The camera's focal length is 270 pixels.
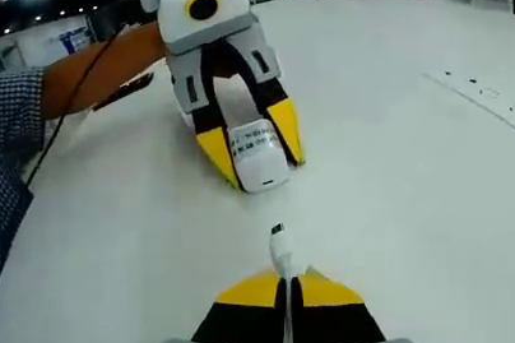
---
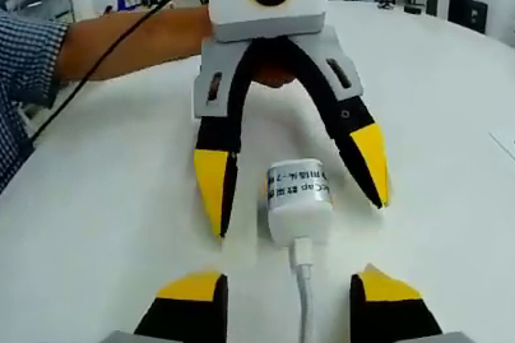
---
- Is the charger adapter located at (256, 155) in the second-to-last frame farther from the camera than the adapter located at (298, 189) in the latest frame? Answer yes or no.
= yes
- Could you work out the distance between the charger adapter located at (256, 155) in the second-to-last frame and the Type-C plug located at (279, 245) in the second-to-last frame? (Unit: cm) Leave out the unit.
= 6.3
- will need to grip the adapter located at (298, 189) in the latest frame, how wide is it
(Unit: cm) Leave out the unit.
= 3.4
